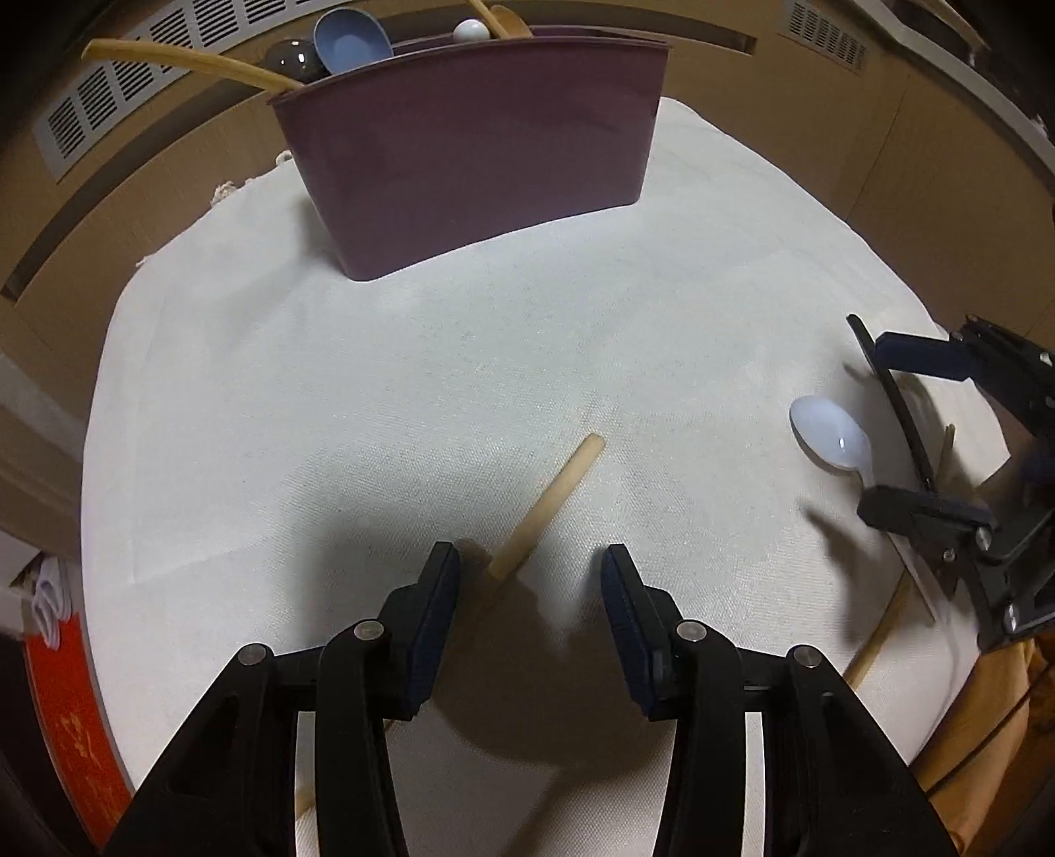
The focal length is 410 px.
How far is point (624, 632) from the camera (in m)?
0.09
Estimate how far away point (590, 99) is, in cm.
13.5
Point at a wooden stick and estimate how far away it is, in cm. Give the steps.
Pixel: (525, 536)
Edge pixels: (494, 578), (601, 437)
Apparent size = sqrt((601 - 494)^2 + (578 - 437)^2) = 177 px
True size ≈ 6.0 cm
Depth = focal length * true size / apparent size = 410 * 6.0 / 177 = 13.9 cm
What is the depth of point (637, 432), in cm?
14.3
